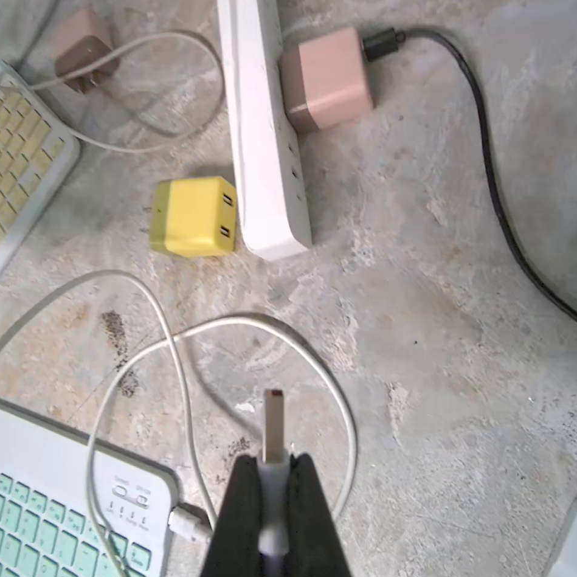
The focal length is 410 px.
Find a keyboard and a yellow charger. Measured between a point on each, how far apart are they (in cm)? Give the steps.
Keyboard: pixel (28, 560), depth ~ 26.2 cm
Yellow charger: pixel (194, 206), depth ~ 24.3 cm
Offset across the image ~ 23.7 cm
Depth offset = 26.2 - 24.3 = 1.9 cm
Total distance = sqrt(offset across the image**2 + depth offset**2) = sqrt(23.7**2 + 1.9**2) = 23.8 cm
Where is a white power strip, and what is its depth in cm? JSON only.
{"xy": [271, 188], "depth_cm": 20.5}
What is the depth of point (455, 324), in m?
0.200
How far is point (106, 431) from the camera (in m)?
0.263
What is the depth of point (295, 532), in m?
0.070
